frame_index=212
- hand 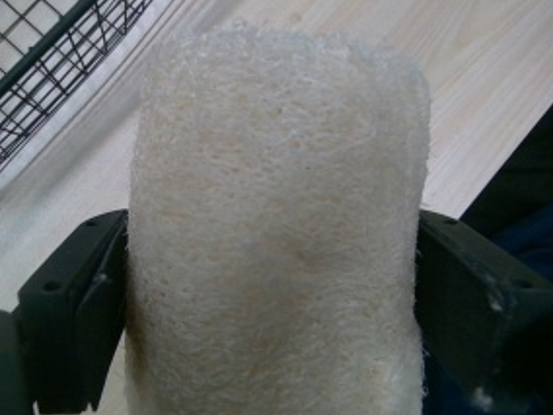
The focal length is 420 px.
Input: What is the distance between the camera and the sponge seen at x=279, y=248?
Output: ~7.1cm
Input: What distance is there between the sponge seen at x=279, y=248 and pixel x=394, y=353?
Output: ~3.0cm
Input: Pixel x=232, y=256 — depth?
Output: ~7.1cm
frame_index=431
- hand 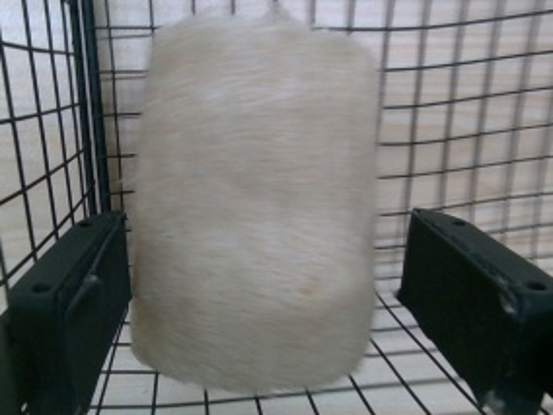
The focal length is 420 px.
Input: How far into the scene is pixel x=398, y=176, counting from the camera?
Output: ~15.9cm
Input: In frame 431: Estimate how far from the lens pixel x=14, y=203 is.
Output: ~13.4cm
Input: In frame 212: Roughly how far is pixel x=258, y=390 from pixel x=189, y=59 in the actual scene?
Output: ~5.8cm
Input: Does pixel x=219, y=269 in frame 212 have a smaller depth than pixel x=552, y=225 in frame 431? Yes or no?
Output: yes
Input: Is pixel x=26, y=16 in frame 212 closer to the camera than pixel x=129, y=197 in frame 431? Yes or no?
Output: no
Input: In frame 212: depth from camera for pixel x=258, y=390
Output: ~7.5cm
